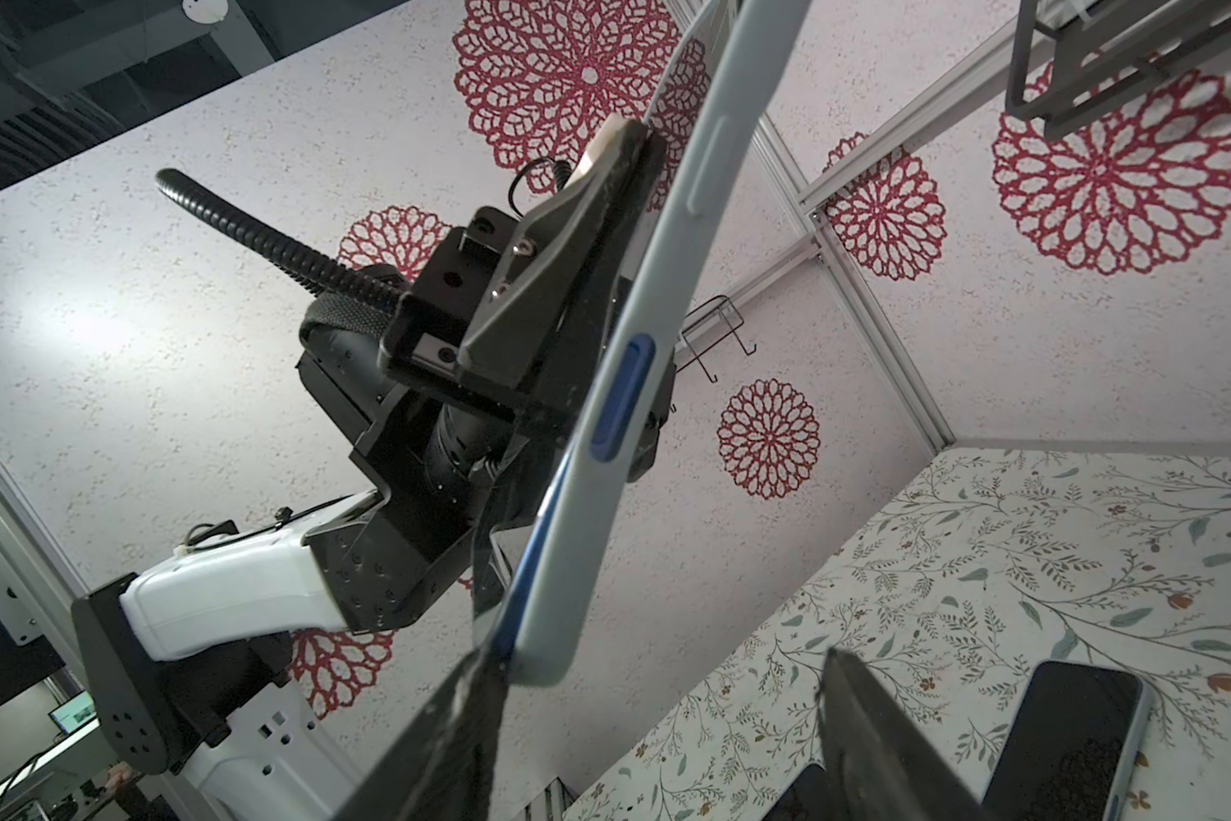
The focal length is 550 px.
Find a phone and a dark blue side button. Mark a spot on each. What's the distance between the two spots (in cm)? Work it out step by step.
Phone: at (1065, 764), depth ≈ 36.2 cm
Dark blue side button: at (638, 350), depth ≈ 9.3 cm
Difference across the image ≈ 36.5 cm
Depth difference = 36.2 - 9.3 = 26.9 cm
Straight-line distance = √(difference across the image² + depth difference²) = √(36.5² + 26.9²) = 45.3 cm
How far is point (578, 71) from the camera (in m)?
0.82
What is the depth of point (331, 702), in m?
0.66
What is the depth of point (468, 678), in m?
0.08
